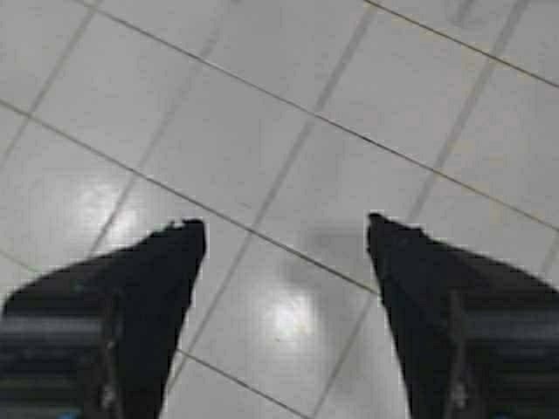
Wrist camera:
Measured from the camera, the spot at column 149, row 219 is 117 cm away.
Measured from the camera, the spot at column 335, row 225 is 117 cm away.
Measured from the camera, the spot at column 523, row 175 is 118 cm away.
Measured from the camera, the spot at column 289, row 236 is 117 cm away.
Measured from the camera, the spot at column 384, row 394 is 113 cm away.
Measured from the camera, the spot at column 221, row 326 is 115 cm away.
